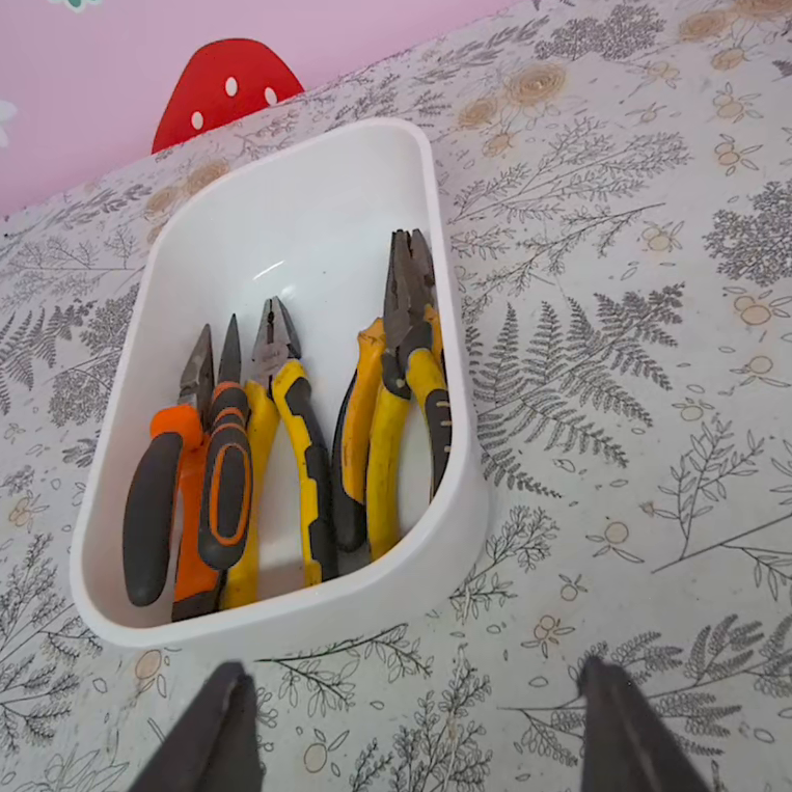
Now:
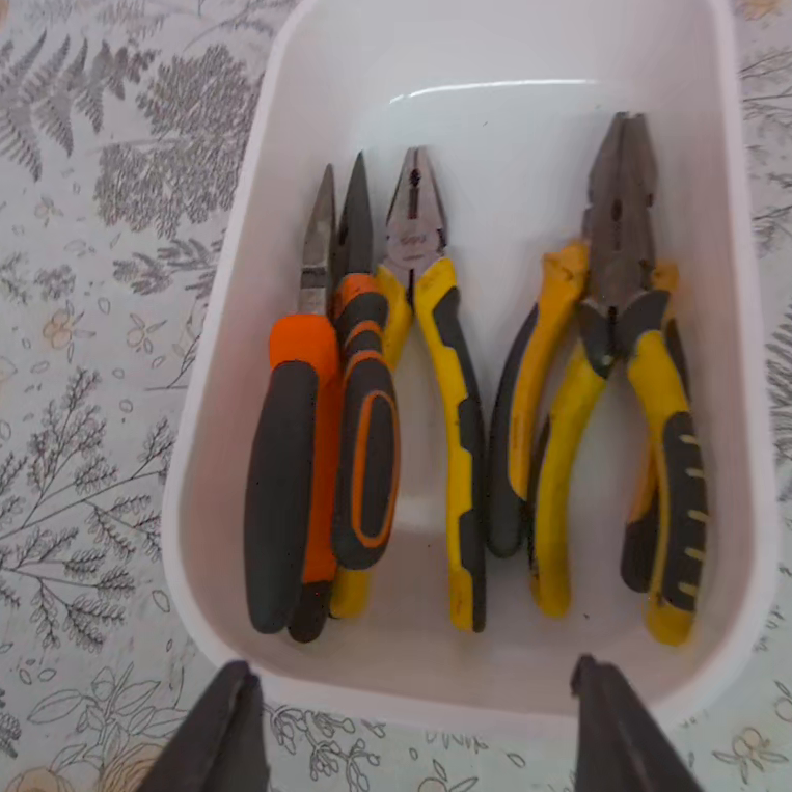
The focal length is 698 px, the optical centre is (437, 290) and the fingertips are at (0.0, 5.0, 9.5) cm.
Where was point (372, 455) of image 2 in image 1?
[225, 481]
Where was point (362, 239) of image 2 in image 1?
[233, 364]
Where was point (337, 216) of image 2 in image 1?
[215, 353]
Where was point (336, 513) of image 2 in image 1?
[201, 529]
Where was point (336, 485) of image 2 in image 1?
[201, 510]
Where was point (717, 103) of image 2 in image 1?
[426, 196]
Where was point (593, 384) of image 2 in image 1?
[396, 404]
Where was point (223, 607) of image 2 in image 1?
[111, 601]
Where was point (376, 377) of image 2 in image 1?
[232, 436]
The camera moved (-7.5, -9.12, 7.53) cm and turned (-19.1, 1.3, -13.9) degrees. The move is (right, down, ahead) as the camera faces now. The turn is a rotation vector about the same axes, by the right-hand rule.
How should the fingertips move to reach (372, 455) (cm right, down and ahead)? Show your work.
In image 1: (225, 481)
Lens distortion: small
Without the rotation = (225, 481) rotated by (19.1, -1.3, 13.9) degrees = (201, 189)
Shift in y = 189 - 455 = -266 px
Pixels from centre = 189 - 290 = -101 px
Depth = (focal length · move down - pixels from centre · move ahead) / shift = (698 · (-9.12) - (-101) · 7.53) / (-266) = (-6365.76 - (-760.53)) / (-266) = -5605.23 / (-266) = 21.1 cm
Right of the camera ≈ -2.0 cm
Down from the camera ≈ 4.6 cm
From the fingertips = (right, down, depth) - fingertips = (-2.0, 4.6, 21.1) - (0.0, 5.0, 9.5) = (-2.0, -0.4, 11.6) cm
Between the fingers? no
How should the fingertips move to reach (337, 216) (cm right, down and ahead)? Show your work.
In image 1: (215, 353)
Lens distortion: small
Without the rotation = (215, 353) rotated by (19.1, -1.3, 13.9) degrees = (208, 58)
Shift in y = 58 - 216 = -158 px
Pixels from centre = 58 - 290 = -232 px
Depth = (focal length · move down - pixels from centre · move ahead) / shift = (698 · (-9.12) - (-232) · 7.53) / (-158) = (-6365.76 - (-1746.96)) / (-158) = -4618.8 / (-158) = 29.2 cm
Right of the camera ≈ -4.2 cm
Down from the camera ≈ -2.9 cm
From the fingertips = (right, down, depth) - fingertips = (-4.2, -2.9, 29.2) - (0.0, 5.0, 9.5) = (-4.2, -7.9, 19.7) cm
Between the fingers? no
